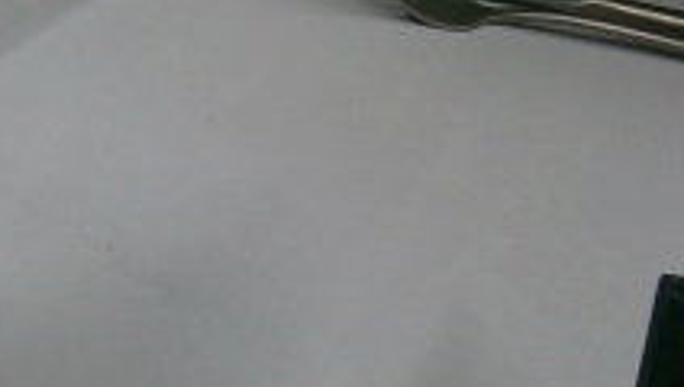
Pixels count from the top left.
Checking the surface at x=198, y=320 against the surface at x=672, y=211, the one with less depth is the surface at x=198, y=320.
Of the two, the surface at x=11, y=178 and the surface at x=224, y=8, the one nearest the camera is the surface at x=11, y=178.
The distance from the camera to the surface at x=366, y=162 is 8 in.
The distance from the surface at x=198, y=320 to the surface at x=385, y=98 is 4 in.
In this image, the depth of the surface at x=59, y=82 is roughly 7 in.
The distance between the lens and the surface at x=385, y=98 is 8 in.
